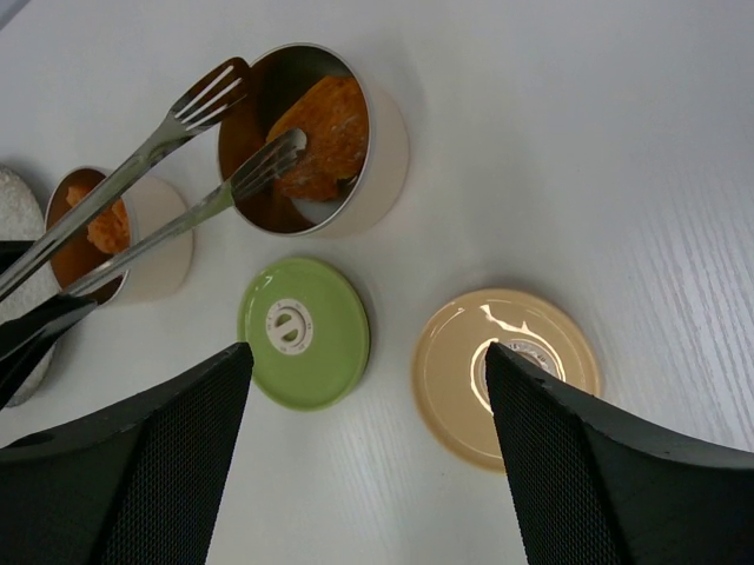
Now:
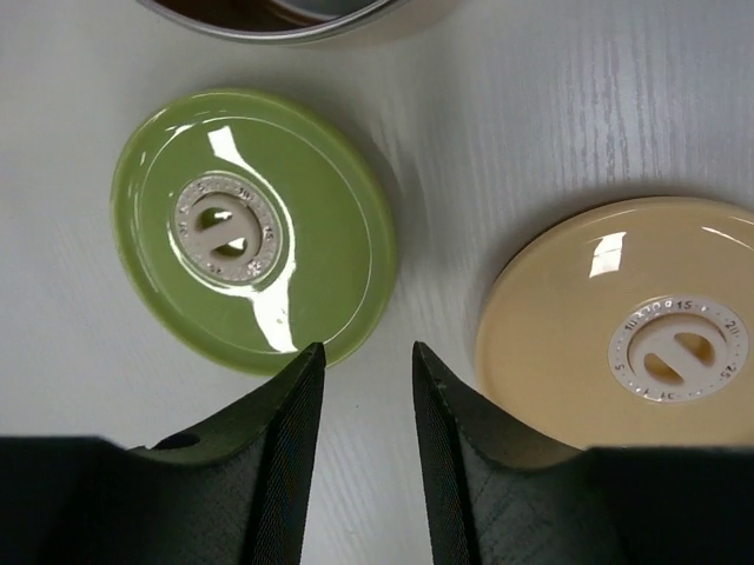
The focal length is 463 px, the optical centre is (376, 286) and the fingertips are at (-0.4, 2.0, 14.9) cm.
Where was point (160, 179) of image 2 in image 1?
[260, 304]
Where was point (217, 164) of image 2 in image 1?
[285, 294]
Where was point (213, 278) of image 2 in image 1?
[282, 353]
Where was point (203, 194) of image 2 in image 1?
[279, 308]
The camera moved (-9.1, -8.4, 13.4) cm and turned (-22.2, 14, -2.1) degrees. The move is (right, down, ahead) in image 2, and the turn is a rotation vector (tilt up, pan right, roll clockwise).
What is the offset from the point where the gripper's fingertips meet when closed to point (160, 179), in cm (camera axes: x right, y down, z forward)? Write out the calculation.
Same point in image 1: (260, 304)
Lens distortion: small
Without the rotation = (260, 304) rotated by (22.2, -14, 2.1) degrees = (117, 101)
Disparity in y = 101 - 179 = -78 px
Pixels from centre = 101 - 286 = -185 px
Depth = (focal length × move down - pixels from centre × move ahead) / disparity = (463 × (-8.4) - (-185) × 13.4) / (-78) = (-3889.2 - (-2479)) / (-78) = -1410.2 / (-78) = 18.1 cm
Right of the camera = (x - centre x) × depth / focal length = (160 - 376) × 18.1 / 463 = -8.4 cm
Down from the camera = (y - centre y) × depth / focal length = (179 - 286) × 18.1 / 463 = -4.2 cm
Offset = (right, down, depth) - fingertips = (-8.4, -4.2, 18.1) - (-0.4, 2.0, 14.9) = (-8.0, -6.2, 3.2) cm
Between the fingers? no
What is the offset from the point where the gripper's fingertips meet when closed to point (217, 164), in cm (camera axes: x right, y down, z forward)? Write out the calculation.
Same point in image 1: (285, 294)
Lens distortion: small
Without the rotation = (285, 294) rotated by (22.2, -14, 2.1) degrees = (148, 91)
Disparity in y = 91 - 164 = -73 px
Pixels from centre = 91 - 286 = -195 px
Depth = (focal length × move down - pixels from centre × move ahead) / disparity = (463 × (-8.4) - (-195) × 13.4) / (-73) = (-3889.2 - (-2613)) / (-73) = -1276.2 / (-73) = 17.5 cm
Right of the camera = (x - centre x) × depth / focal length = (217 - 376) × 17.5 / 463 = -6.0 cm
Down from the camera = (y - centre y) × depth / focal length = (164 - 286) × 17.5 / 463 = -4.6 cm
Offset = (right, down, depth) - fingertips = (-6.0, -4.6, 17.5) - (-0.4, 2.0, 14.9) = (-5.6, -6.6, 2.6) cm
Between the fingers? no
